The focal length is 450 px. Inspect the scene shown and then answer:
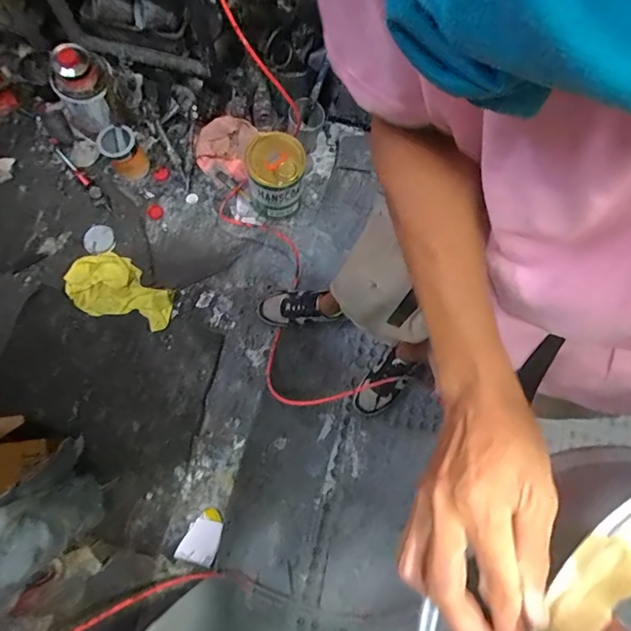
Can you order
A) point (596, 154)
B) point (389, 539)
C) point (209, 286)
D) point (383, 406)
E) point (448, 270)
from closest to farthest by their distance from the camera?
point (596, 154) < point (448, 270) < point (389, 539) < point (383, 406) < point (209, 286)

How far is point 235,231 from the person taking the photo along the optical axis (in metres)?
1.37

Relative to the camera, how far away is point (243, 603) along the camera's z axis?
1097mm

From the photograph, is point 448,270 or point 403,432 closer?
point 448,270

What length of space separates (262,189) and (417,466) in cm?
85.5

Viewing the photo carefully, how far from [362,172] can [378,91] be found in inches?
45.67

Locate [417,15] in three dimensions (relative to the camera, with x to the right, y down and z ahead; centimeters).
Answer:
(4.0, -11.7, 17.4)

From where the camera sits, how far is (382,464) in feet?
3.98

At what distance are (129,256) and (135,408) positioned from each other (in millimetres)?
447

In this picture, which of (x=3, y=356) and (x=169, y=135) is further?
(x=169, y=135)

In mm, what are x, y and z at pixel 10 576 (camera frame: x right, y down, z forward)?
(-542, 463, 797)

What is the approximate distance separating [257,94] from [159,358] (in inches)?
33.01

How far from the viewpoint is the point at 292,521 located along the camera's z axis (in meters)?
1.18

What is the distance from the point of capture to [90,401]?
122.0 centimetres

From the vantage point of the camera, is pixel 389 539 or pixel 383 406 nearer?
pixel 389 539

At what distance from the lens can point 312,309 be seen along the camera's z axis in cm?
124.8

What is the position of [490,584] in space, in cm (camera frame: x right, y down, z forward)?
(9.7, 15.0, 25.0)

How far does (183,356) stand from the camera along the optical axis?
1.29 meters

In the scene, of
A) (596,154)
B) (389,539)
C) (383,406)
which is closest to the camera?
(596,154)

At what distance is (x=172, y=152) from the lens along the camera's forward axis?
1.40 metres

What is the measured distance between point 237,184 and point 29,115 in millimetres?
681

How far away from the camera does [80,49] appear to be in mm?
1214

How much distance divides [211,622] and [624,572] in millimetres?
1097
